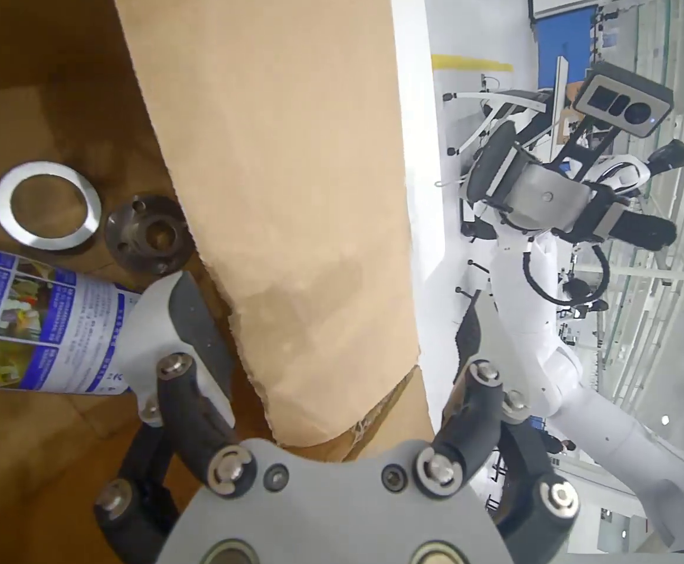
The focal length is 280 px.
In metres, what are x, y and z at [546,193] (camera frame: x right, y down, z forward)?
(0.165, -0.072, 0.223)

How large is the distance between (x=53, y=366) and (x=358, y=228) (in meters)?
0.161

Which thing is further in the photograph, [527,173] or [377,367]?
[527,173]

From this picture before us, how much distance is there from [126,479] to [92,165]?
0.602 ft

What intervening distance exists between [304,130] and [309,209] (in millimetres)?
32

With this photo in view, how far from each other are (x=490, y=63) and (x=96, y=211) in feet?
12.219

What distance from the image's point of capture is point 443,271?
249.1 centimetres

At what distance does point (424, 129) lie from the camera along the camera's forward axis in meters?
0.520

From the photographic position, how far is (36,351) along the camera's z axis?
0.375ft

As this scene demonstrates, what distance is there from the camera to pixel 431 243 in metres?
0.616

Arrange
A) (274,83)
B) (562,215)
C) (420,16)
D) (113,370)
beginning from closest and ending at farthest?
(274,83), (113,370), (562,215), (420,16)

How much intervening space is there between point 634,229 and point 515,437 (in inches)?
7.72

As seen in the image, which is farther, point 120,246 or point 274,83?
point 120,246

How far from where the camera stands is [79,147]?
0.156 m

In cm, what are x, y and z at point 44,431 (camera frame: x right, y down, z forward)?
(-18.6, 9.3, 15.8)

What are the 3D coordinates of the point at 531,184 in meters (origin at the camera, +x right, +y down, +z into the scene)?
(0.154, -0.079, 0.225)

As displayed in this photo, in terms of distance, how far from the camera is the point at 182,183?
0.313ft

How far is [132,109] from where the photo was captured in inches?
6.82

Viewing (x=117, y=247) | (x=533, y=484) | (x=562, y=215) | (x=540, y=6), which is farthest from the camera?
(x=540, y=6)

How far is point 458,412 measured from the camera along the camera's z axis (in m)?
0.075

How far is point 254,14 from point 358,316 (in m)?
0.137

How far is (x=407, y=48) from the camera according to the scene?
0.440 meters

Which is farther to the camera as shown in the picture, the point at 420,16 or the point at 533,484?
the point at 420,16
